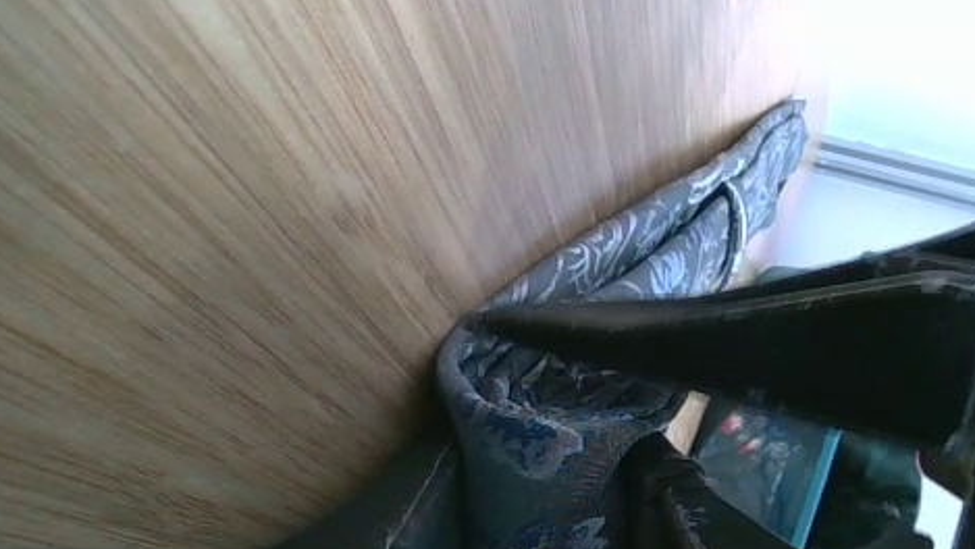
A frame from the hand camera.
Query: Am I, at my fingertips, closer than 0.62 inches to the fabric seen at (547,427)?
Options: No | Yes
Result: No
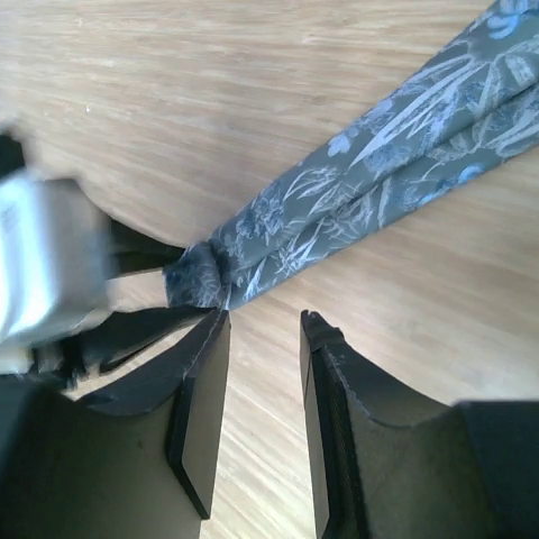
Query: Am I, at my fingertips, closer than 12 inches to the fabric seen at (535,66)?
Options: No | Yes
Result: Yes
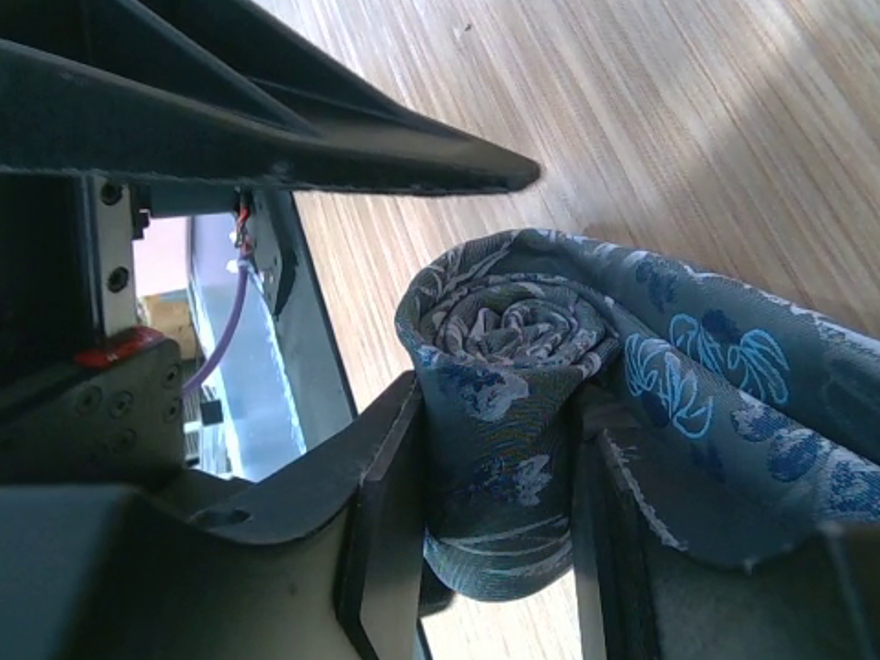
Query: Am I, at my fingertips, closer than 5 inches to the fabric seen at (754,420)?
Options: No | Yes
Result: Yes
